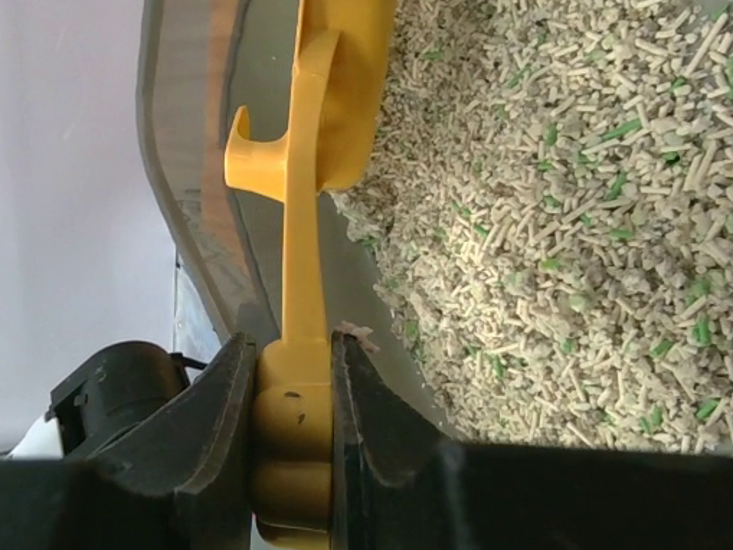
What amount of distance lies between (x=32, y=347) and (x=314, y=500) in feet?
2.017

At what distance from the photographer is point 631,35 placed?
0.191 metres

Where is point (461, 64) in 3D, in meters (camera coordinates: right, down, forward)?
(0.036, -0.083, 0.250)

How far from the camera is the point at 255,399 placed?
11.7 cm

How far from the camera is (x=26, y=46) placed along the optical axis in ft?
1.647

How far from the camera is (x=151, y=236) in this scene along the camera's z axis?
0.635 meters

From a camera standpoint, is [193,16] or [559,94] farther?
[193,16]

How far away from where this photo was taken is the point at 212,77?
0.978ft

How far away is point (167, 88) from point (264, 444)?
0.213m

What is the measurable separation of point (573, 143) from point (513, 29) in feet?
0.175

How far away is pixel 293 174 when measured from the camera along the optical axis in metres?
0.171

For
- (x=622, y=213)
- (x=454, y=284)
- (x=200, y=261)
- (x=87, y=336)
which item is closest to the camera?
(x=622, y=213)

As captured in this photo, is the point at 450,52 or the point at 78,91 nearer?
the point at 450,52

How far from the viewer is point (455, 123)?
0.252 m

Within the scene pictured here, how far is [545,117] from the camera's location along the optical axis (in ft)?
0.690

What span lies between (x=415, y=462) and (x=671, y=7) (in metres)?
0.164

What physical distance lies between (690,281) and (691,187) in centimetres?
2.5

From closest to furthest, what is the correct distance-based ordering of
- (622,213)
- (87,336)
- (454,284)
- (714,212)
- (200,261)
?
(714,212)
(622,213)
(454,284)
(200,261)
(87,336)

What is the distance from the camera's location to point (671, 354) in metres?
0.185

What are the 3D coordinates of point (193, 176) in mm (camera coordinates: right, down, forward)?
(-86, -49, 298)

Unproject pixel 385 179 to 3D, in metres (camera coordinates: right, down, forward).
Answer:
(0.008, -0.045, 0.294)

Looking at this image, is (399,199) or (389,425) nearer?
(389,425)

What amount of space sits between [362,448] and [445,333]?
0.181 meters
